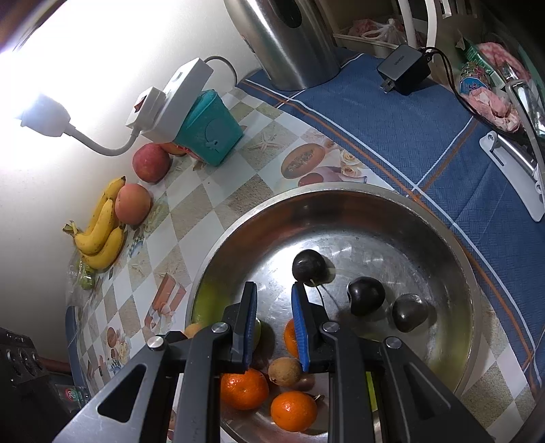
- Has the spot at (113,250) got more than 20 centimetres of space between it and the camera? Write 1 for yes and 0 for no.
- 1
- Length of the straight line joining the spot at (379,212) and the spot at (360,307)? No need to be exact. Say it as you would aloud.
- Seven centimetres
- Estimate the true distance between the spot at (415,330) and the spot at (202,192). No need to be exact. Say it as you would aloud.
- Twenty-eight centimetres
- distance from camera to the spot at (360,307)? No need to be exact. Say it as you would aloud.
- Thirteen centimetres
